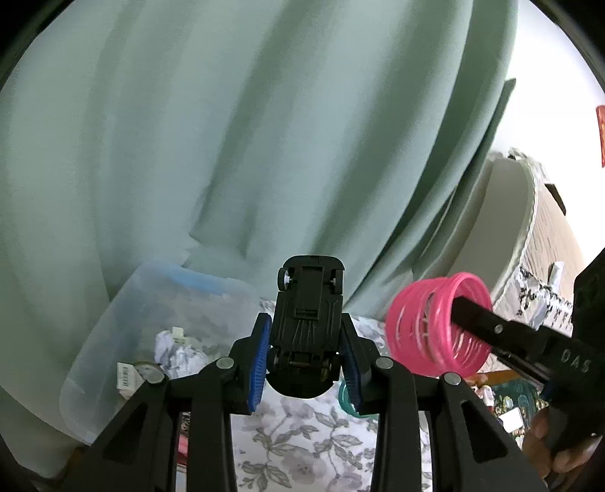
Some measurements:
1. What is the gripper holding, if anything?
The gripper is holding a black toy car with its underside facing the camera.
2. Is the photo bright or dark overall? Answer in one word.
Bright
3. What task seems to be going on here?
Someone seems to be using grippers to pick up and move small items, including a toy car and a pink basket-like object.
4. How far should the jaws open to grab the black plastic toy car @ (308,310) (millimetres)? Leave out the unit.
33
